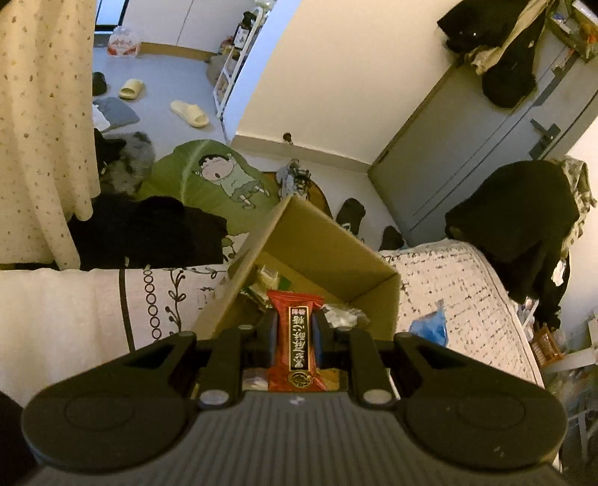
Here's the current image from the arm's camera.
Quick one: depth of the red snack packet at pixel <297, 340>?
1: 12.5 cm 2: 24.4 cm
1: 12.5 cm

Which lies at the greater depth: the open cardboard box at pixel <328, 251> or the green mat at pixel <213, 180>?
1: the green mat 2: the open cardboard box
1: the green mat

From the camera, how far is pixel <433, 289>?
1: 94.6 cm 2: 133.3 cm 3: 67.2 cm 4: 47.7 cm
4: 47.7 cm

